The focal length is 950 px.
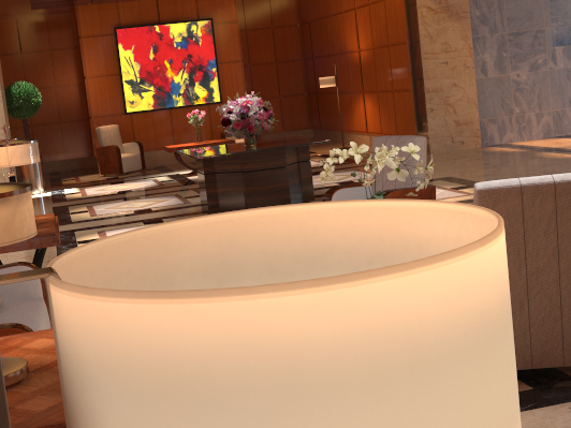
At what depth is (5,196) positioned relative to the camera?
303 cm

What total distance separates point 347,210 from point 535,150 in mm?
14252

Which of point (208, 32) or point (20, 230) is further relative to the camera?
point (208, 32)

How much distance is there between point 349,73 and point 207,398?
18.7 m

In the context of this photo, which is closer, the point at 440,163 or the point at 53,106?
the point at 440,163

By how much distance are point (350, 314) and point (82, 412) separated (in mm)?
178

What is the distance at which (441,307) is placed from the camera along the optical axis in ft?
1.70

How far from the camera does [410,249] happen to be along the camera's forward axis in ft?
2.44

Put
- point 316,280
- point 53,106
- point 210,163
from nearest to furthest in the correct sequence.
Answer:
point 316,280 → point 210,163 → point 53,106

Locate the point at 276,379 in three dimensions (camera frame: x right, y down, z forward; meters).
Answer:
(0.00, 0.08, 0.49)

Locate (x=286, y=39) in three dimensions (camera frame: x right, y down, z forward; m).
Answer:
(0.01, -4.04, 21.86)

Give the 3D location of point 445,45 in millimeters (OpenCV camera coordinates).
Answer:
(2616, -2752, 15519)

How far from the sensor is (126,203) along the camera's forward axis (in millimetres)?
13466

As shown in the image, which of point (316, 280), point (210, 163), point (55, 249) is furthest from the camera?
point (210, 163)

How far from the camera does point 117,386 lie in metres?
0.53

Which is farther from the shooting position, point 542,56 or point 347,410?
point 542,56

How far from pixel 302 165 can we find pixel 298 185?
0.24 meters

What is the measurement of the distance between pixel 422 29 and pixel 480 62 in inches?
48.1

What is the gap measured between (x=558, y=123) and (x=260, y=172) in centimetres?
738

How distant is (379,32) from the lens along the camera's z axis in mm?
17016

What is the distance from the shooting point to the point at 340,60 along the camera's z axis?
19.4m

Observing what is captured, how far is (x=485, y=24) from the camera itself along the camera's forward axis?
51.8 ft

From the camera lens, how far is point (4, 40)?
2032 centimetres
